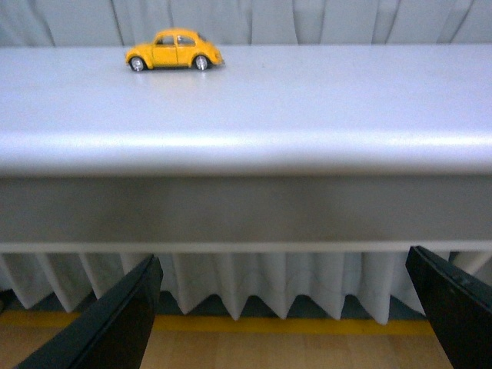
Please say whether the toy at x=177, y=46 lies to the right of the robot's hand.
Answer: No
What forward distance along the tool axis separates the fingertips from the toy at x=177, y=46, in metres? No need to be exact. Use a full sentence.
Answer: In the pointing direction, the distance still to close between the jaws and the toy at x=177, y=46 is 0.31 metres.
